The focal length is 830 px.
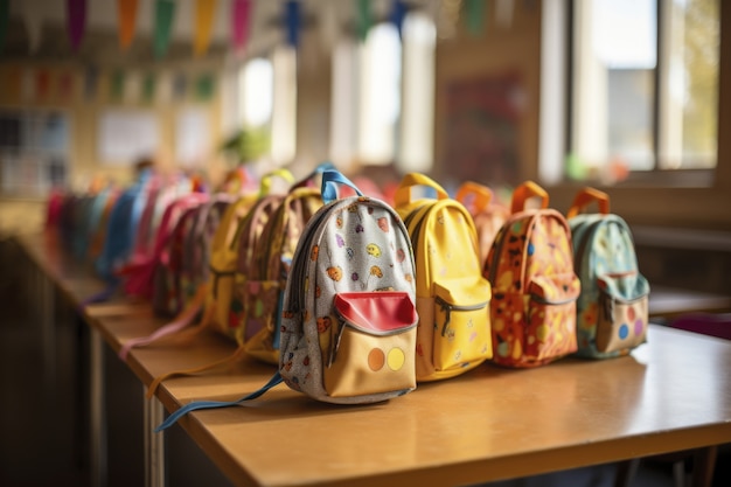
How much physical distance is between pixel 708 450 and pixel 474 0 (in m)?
3.81

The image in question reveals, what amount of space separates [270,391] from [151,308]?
97 cm

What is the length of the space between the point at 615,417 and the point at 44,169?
823 cm

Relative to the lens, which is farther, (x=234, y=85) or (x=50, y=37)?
(x=234, y=85)

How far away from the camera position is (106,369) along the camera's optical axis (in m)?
4.41

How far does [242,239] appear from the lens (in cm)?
177

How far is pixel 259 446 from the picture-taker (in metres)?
1.05

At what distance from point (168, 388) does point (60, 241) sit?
3.65 m

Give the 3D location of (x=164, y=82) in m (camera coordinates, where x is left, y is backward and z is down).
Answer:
(2.14, -8.79, -1.71)

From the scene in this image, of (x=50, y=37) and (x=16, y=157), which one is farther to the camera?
(x=16, y=157)

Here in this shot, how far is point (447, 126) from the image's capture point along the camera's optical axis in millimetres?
6148

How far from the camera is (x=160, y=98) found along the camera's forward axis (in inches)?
351

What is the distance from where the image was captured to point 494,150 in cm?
559

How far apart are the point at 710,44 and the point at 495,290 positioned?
303cm

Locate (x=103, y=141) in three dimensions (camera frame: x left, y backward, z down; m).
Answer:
(2.80, -8.84, -1.09)

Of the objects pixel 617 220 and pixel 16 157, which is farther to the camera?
pixel 16 157

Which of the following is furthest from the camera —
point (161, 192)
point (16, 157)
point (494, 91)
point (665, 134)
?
point (16, 157)

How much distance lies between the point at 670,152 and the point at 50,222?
166 inches

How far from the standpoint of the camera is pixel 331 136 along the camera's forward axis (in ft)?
28.0

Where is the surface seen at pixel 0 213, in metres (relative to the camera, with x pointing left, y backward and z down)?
(3.60, -8.16, -0.30)

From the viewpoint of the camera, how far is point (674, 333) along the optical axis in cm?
203

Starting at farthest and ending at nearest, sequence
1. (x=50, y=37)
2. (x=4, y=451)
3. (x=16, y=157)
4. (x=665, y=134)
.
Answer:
(x=16, y=157) → (x=50, y=37) → (x=665, y=134) → (x=4, y=451)

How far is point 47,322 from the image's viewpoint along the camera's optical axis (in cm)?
438
